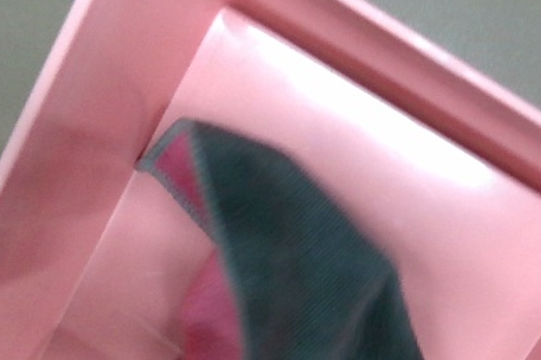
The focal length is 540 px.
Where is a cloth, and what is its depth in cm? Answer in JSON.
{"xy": [327, 335], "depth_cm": 22.8}
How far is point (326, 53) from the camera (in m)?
0.248
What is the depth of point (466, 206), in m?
0.267
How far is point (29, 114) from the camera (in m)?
0.157
